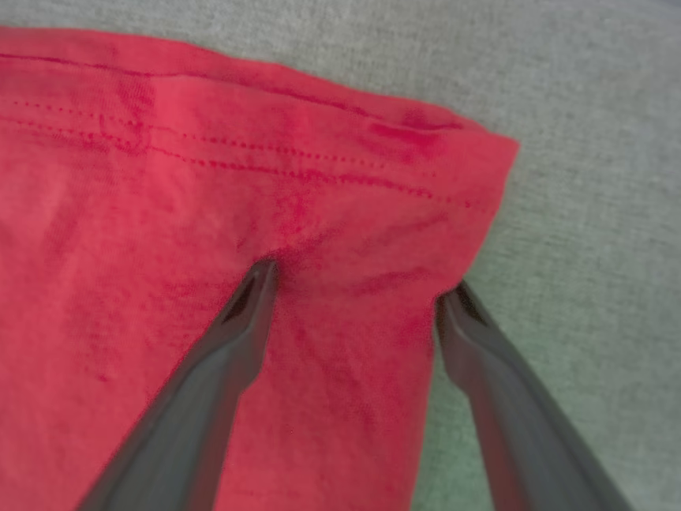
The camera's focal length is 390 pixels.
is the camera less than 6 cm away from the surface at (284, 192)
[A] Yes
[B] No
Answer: [B] No
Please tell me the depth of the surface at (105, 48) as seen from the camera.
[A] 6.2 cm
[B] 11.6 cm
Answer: [B] 11.6 cm
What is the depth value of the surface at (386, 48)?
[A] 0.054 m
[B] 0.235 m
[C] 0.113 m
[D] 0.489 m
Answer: [C] 0.113 m
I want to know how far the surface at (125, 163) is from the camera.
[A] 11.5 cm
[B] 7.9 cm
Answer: [A] 11.5 cm
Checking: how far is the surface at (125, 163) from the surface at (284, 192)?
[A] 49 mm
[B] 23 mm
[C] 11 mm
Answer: [A] 49 mm
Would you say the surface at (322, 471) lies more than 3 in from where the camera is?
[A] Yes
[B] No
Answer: [A] Yes
